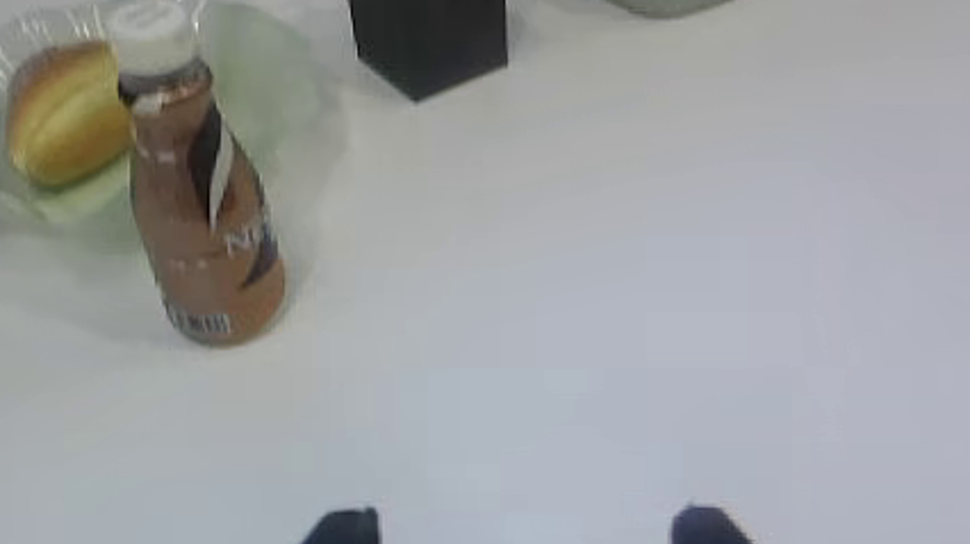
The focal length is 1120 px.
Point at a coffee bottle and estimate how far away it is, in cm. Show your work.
Position in the image: (199, 205)
Edge pixels: (130, 191), (245, 153)
Size in the image = sqrt((245 - 130)^2 + (191 - 153)^2) = 121 px
Actual size ≈ 5.1 cm
Distance from the camera = focal length * actual size / size in the image = 1120 * 5.1 / 121 = 47.2 cm
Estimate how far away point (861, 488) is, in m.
0.46
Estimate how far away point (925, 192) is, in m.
0.60
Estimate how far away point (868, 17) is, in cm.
72.8
